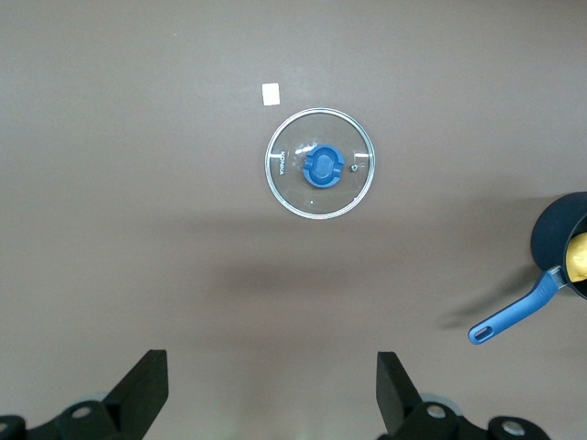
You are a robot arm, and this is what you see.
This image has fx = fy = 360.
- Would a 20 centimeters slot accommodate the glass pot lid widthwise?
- yes
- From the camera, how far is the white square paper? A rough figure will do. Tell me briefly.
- Roughly 54 centimeters from the viewpoint.
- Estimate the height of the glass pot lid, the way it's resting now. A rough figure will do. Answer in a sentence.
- It stands 5 centimeters high.
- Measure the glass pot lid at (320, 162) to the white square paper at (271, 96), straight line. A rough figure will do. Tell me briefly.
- About 13 centimeters.
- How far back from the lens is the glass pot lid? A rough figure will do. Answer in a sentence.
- I'd say 51 centimeters.
